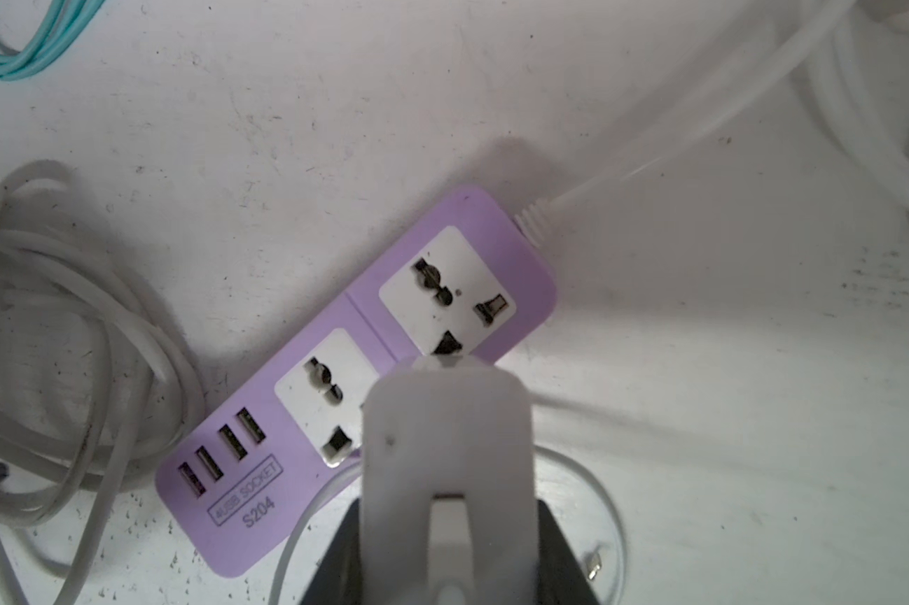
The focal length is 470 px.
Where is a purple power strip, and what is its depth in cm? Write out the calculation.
Position in the image: (244, 474)
Edge pixels: (180, 525), (521, 235)
Size in pixels = sqrt((521 - 180)^2 + (525 - 235)^2) = 448 px
Actual size: about 15.9 cm
Depth = focal length * actual size / size in pixels = 470 * 15.9 / 448 = 16.7 cm
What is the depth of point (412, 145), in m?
0.18
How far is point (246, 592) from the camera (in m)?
0.20
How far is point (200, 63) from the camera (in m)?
0.20
